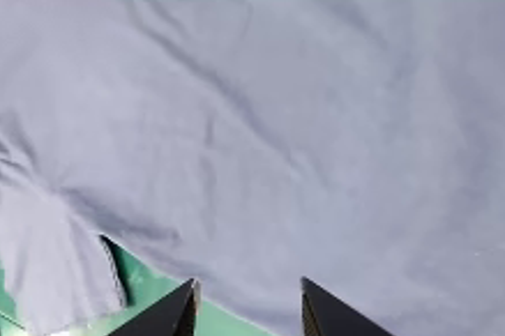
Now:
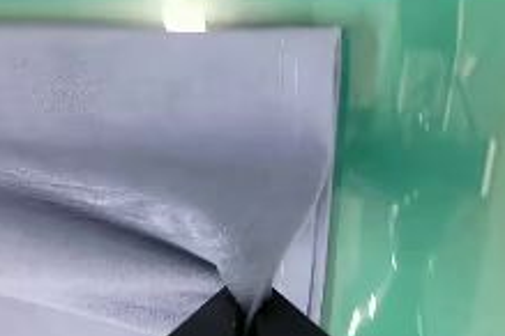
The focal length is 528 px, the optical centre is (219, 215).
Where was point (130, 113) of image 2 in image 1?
out of view
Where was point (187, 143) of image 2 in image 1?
out of view
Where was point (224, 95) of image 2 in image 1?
out of view
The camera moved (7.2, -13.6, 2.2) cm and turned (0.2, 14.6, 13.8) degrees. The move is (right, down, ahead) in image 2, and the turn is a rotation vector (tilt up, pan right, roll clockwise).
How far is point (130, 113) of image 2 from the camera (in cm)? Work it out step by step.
Same point in image 1: out of view, so can't triangulate
Estimated depth: about 25.1 cm
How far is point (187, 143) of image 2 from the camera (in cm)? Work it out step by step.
Same point in image 1: out of view, so can't triangulate
Estimated depth: about 25.0 cm
